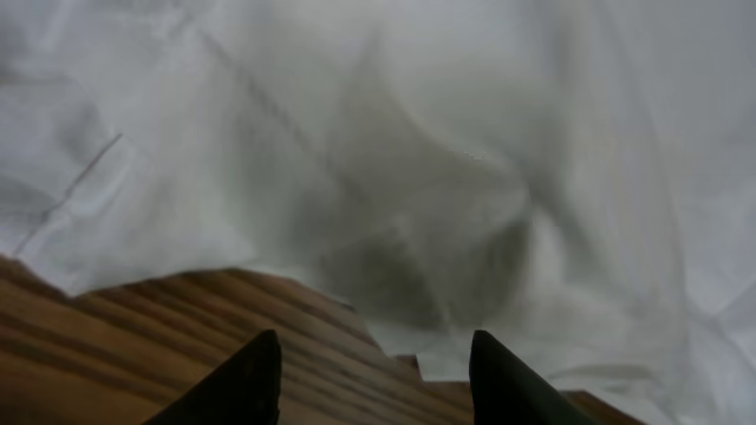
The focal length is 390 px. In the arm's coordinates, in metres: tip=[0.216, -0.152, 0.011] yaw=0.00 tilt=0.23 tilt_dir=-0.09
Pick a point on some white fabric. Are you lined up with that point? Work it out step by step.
White fabric: pixel (453, 158)
Spot straight below the gripper: (358, 289)
Offset right in the image ~ 0.027 m
Offset up in the image ~ 0.040 m
Image right, in the arm's axes = (cos(yaw), sin(yaw)) = (cos(0.00), sin(0.00)) = (1.000, 0.000)
Image up, in the arm's axes = (-sin(yaw), cos(yaw)) = (0.000, 1.000)
Move = offset right * image right + offset up * image up = 0.027 * (1.000, 0.000) + 0.040 * (0.000, 1.000) = (0.027, 0.040) m
Goal = tip + move = (0.216, -0.152) + (0.027, 0.040) = (0.243, -0.112) m
Length of the move = sqrt(0.027**2 + 0.040**2) = 0.048 m
Lined up (within 0.02 m)? 0.048 >= 0.02, so no
